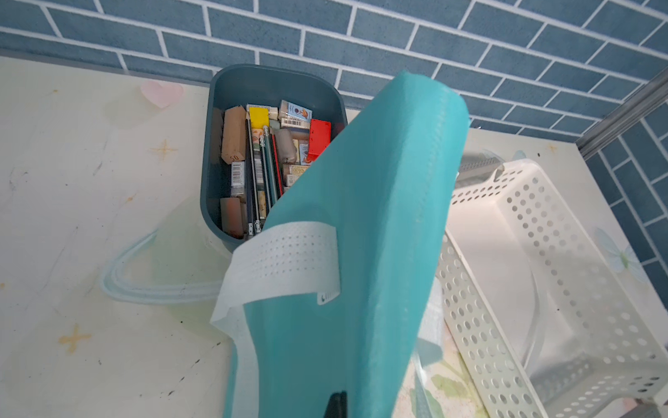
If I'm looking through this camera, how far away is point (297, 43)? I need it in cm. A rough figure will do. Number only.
43
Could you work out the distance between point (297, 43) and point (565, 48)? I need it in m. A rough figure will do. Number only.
0.42
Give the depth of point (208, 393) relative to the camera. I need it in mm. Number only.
256
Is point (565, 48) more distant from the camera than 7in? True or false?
true
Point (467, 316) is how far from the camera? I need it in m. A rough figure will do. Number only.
0.29
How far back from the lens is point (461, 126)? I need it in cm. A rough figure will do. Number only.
9
